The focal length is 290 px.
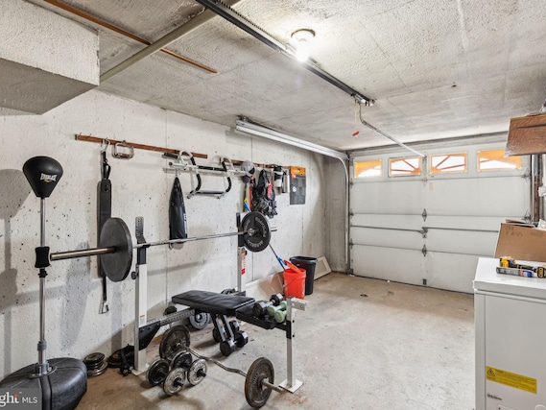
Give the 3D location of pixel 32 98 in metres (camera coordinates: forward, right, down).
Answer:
(1.89, -1.53, -0.68)

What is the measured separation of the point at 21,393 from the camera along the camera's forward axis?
185cm

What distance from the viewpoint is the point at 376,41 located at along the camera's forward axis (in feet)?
5.65

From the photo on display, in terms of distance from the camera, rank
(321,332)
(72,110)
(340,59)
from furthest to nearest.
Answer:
(321,332), (72,110), (340,59)

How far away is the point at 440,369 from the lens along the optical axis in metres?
2.42

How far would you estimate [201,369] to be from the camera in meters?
2.29

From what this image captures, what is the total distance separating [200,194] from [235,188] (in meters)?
0.58

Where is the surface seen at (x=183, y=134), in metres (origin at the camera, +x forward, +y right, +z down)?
(3.27, -1.00, -0.79)

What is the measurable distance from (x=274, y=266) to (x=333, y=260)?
184 centimetres

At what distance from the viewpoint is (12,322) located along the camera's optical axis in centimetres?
214

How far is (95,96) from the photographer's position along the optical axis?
2574 mm

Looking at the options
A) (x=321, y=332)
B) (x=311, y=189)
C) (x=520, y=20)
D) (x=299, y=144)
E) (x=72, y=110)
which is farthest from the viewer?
(x=311, y=189)

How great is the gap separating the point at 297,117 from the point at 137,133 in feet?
5.65

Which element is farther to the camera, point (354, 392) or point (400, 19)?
point (354, 392)

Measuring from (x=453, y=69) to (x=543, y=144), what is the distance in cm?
124

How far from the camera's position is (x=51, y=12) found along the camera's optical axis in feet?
4.90

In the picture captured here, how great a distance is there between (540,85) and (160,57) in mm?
3027

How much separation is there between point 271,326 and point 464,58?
92.8 inches

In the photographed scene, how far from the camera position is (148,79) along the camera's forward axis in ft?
7.66

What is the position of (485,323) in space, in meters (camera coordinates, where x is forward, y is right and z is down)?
(1.54, 1.16, 0.65)

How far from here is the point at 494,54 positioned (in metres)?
1.84

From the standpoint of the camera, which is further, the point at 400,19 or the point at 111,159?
the point at 111,159
